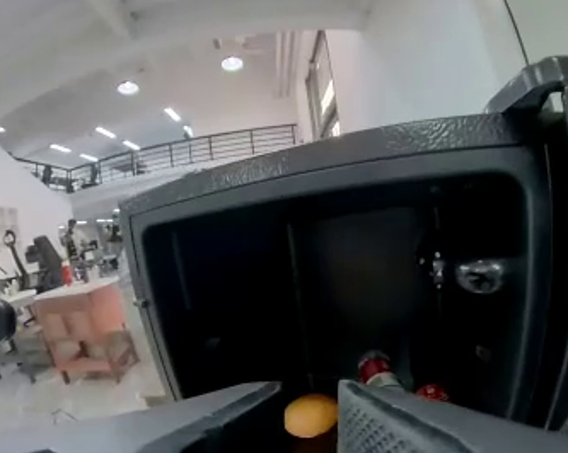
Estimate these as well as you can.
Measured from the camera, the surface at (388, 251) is 448 millimetres away.
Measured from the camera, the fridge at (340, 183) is 165 millimetres away.
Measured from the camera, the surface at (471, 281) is 165 millimetres away.
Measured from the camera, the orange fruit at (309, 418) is 348 millimetres away.
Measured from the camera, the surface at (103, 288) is 1888 millimetres away.
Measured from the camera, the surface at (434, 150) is 139 millimetres away.
